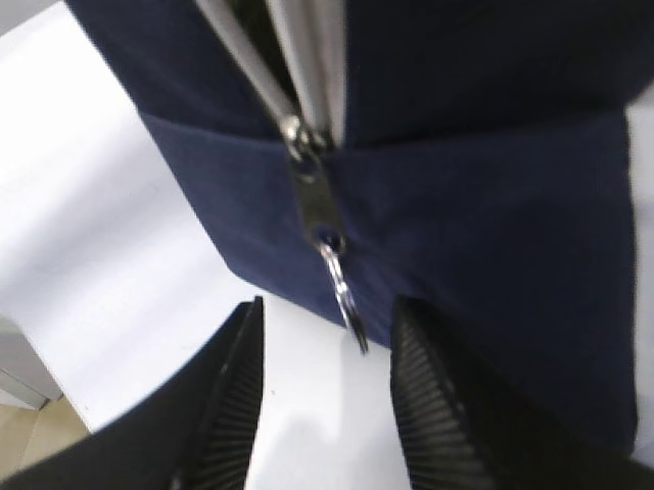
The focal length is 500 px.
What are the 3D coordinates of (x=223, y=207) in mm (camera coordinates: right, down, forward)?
(-29, -5, 139)

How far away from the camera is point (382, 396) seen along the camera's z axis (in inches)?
6.12

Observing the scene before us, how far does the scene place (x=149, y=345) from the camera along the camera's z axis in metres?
0.20

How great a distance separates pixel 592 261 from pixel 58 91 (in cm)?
42.6

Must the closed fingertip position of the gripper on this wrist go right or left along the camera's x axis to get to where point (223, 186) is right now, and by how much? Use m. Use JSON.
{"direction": "left", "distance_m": 0.026}

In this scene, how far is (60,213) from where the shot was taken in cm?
28.4

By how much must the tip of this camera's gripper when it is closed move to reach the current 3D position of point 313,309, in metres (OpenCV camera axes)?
(-0.004, 0.002, 0.043)

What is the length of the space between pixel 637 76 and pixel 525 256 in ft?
0.12

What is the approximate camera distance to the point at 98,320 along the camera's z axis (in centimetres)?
21.7

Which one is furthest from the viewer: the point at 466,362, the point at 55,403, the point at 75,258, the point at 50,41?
the point at 55,403

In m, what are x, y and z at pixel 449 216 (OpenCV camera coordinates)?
(0.023, -0.002, 0.097)

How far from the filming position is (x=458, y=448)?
67mm

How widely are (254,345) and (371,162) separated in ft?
0.15

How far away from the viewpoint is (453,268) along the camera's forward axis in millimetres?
106

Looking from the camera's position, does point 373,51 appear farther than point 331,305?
No

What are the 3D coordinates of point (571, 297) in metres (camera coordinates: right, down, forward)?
(0.047, 0.014, 0.097)

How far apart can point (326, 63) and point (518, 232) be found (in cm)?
4.7

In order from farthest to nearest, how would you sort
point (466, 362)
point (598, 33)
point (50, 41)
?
1. point (50, 41)
2. point (466, 362)
3. point (598, 33)

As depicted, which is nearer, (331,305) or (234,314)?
(234,314)

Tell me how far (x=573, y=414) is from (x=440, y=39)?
0.10 meters

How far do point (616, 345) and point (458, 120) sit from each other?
2.29 inches

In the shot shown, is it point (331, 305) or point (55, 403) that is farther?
point (55, 403)

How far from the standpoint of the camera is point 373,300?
13.2 centimetres

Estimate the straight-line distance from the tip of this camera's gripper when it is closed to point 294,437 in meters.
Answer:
0.05

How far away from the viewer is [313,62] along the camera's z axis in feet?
0.23

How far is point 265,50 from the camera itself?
0.270 feet

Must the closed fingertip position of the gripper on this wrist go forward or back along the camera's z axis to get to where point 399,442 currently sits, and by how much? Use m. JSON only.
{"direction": "forward", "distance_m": 0.023}
